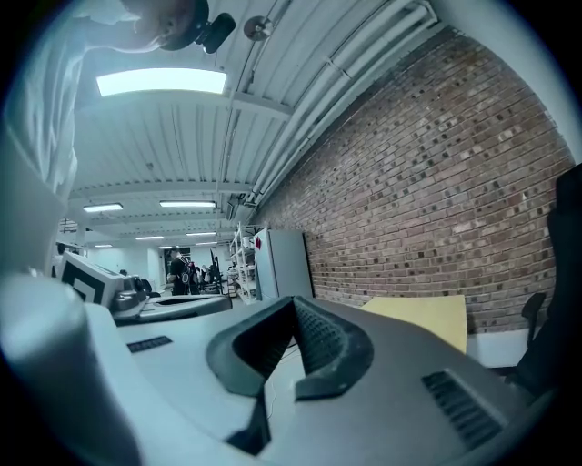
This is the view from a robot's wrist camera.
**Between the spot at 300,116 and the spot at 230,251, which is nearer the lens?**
The spot at 300,116.

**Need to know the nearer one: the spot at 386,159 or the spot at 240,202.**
The spot at 386,159.

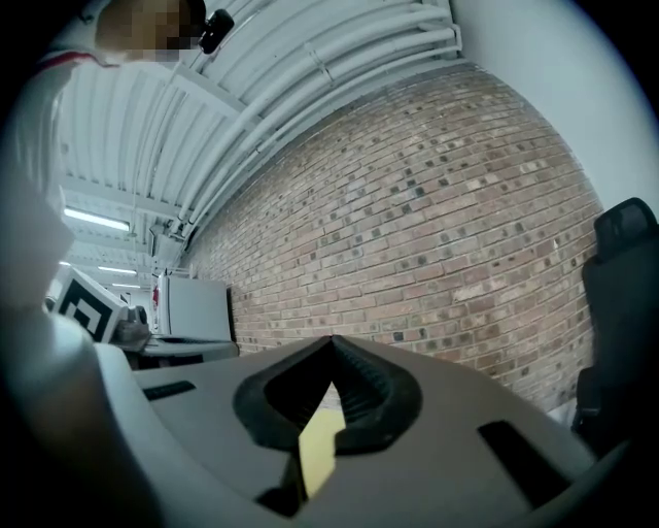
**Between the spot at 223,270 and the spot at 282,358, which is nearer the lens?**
The spot at 282,358.

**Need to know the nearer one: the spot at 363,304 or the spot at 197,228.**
The spot at 363,304.

